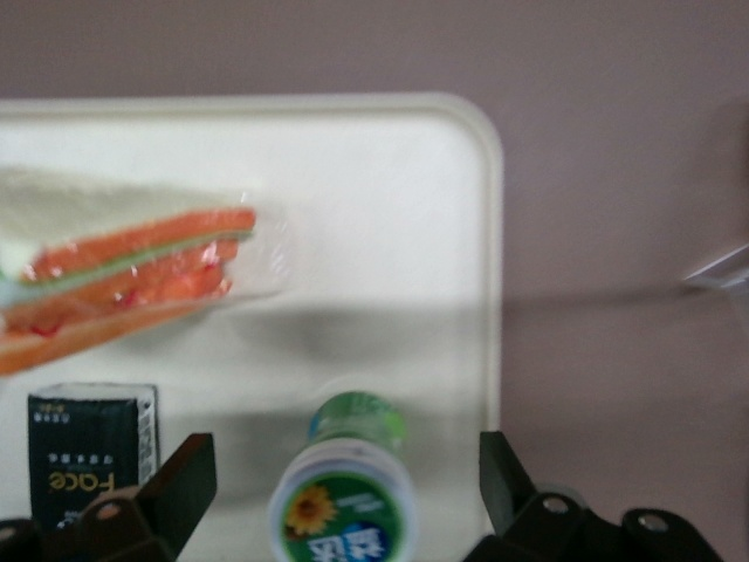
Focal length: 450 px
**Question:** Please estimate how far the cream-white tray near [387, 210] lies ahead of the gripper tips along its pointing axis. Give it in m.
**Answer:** about 0.093 meters

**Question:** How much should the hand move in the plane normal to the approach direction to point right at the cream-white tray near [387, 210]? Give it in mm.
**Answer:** right by 14 millimeters and up by 80 millimeters

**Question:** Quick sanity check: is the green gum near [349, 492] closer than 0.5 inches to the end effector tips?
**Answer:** no

